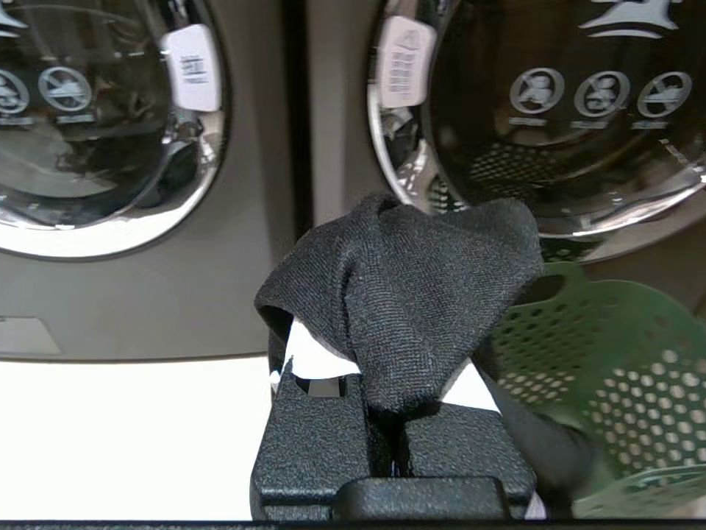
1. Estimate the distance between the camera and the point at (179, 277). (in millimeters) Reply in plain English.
Maybe 760 millimetres.
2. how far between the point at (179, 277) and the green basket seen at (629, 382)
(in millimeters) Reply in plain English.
About 718 millimetres apart.
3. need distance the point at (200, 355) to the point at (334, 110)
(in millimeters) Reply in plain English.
The distance is about 564 millimetres.
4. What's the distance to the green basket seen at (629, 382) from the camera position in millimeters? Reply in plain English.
Estimated at 748 millimetres.
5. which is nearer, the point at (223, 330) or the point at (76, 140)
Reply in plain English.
The point at (76, 140) is closer to the camera.
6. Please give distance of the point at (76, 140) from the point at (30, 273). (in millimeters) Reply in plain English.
About 271 millimetres, straight-line.
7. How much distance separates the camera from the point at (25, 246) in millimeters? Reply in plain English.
Roughly 680 millimetres from the viewpoint.
